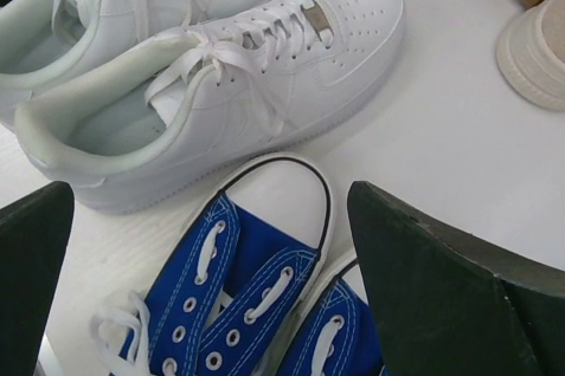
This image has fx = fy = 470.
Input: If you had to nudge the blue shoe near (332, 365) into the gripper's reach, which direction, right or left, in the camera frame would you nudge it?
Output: Left
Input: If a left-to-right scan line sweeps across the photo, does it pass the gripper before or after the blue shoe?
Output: Before
